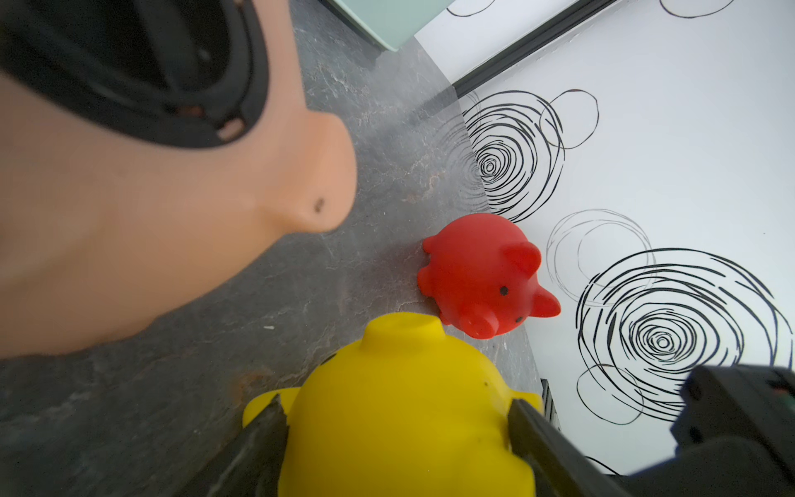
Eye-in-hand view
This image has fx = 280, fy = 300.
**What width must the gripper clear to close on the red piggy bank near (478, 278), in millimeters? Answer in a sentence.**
To grasp the red piggy bank near (478, 278), the gripper must open about 102 millimeters.

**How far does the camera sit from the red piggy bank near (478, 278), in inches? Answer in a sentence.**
Measured from the camera, the red piggy bank near (478, 278) is 9.2 inches away.

